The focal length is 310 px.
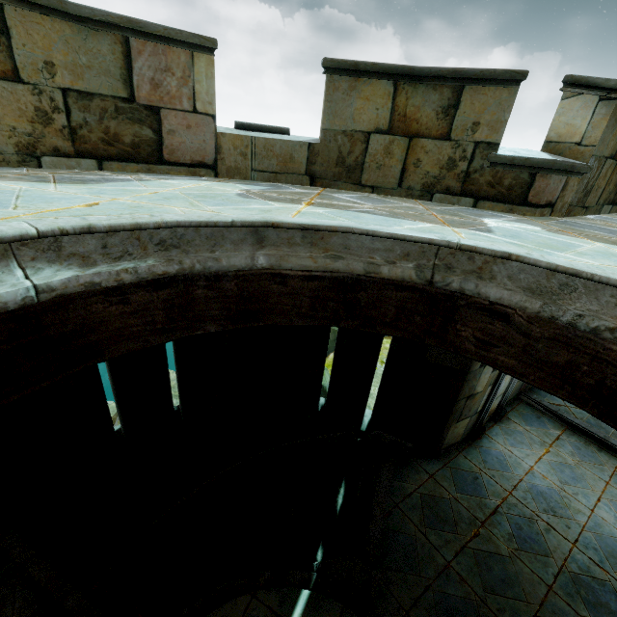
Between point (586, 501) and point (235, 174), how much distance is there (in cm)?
784

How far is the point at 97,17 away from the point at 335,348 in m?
5.00

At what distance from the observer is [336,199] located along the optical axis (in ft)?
11.1

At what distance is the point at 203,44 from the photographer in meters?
3.38

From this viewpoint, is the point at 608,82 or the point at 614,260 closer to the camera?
the point at 614,260

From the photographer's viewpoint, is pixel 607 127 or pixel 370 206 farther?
pixel 607 127

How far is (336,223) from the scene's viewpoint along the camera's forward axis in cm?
191

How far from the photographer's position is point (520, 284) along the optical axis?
5.48ft

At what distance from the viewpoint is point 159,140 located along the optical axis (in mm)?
3633

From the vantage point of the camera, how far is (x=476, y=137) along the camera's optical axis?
145 inches

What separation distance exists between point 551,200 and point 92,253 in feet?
15.6

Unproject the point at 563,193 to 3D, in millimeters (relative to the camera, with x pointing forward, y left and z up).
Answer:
(3824, -3161, 1428)

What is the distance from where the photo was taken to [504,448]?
20.3 ft

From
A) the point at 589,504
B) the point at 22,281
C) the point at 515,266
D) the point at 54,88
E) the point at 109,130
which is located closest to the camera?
the point at 22,281

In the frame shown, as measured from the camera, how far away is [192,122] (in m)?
3.69

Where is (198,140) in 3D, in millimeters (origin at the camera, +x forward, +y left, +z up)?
(3803, 1361, 2074)

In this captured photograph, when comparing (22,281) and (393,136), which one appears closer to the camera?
(22,281)

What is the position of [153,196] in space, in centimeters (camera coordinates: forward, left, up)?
(243, 122, 88)

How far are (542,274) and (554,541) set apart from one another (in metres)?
5.48

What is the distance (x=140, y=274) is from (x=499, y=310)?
190cm

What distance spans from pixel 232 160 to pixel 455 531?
6.26 metres

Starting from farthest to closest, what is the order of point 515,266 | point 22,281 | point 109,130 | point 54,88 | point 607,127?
point 607,127, point 109,130, point 54,88, point 515,266, point 22,281

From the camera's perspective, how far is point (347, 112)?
3.89 meters
